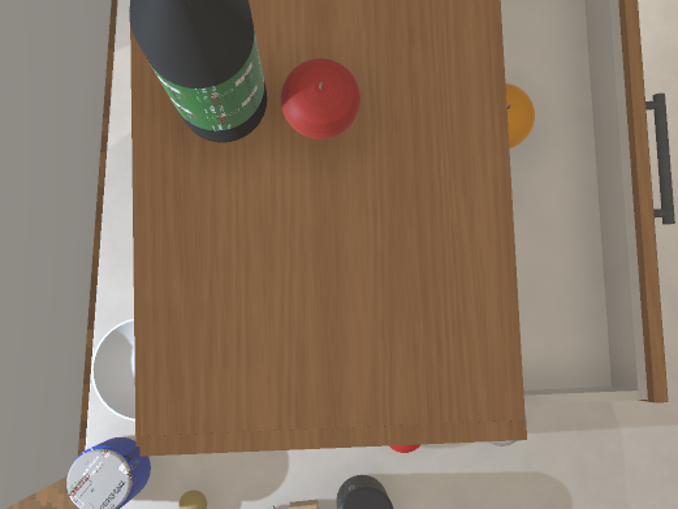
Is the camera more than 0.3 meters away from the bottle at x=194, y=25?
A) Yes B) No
A
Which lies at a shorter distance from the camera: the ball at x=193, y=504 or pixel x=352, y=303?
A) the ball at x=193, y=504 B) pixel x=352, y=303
B
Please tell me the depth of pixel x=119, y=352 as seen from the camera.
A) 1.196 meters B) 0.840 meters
A
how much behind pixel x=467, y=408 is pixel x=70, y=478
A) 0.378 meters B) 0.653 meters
A
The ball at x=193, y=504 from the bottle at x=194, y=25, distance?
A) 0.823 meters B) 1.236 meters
A
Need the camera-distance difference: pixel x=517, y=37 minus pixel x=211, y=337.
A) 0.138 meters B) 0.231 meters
A
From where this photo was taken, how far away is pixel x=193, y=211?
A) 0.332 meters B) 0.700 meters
B
